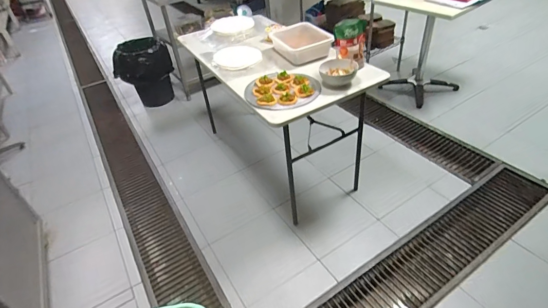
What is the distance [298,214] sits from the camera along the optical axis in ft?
6.092

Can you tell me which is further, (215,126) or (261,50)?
(215,126)

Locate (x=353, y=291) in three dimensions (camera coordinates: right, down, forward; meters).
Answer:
(0.374, 0.647, 1.495)

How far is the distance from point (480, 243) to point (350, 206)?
68.1 cm

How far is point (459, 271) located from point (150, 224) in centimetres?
179.1

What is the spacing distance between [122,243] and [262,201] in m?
0.846

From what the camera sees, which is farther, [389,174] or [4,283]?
[389,174]

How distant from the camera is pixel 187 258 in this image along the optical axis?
1.855 meters

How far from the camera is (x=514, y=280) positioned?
4.784ft

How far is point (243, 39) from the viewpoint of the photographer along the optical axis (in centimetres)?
198.2

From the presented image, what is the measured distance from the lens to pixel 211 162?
2.367 meters

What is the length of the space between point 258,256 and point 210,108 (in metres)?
1.416

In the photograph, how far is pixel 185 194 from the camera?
2.109 metres

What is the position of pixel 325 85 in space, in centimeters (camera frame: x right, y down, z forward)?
(23.2, -30.9, 142.4)

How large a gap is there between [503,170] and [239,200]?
5.684ft

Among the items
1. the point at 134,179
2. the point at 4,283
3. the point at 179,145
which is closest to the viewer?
the point at 4,283

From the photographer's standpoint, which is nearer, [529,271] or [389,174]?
[529,271]

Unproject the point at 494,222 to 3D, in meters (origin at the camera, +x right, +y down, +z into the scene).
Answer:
(1.222, 0.381, 1.759)

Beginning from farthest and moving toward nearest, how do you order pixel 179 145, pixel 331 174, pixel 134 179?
pixel 179 145 > pixel 134 179 > pixel 331 174

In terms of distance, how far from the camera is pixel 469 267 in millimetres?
1541

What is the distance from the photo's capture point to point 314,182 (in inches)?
82.97

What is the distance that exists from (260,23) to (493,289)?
6.786 ft

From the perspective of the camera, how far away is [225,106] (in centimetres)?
254.2
